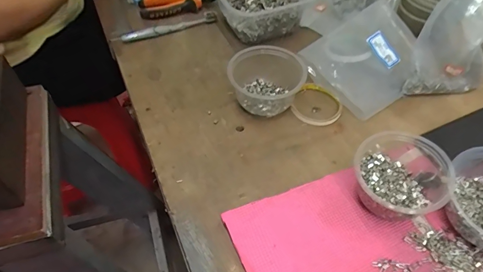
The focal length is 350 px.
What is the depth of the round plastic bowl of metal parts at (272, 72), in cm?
55.0
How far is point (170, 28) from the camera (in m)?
0.652
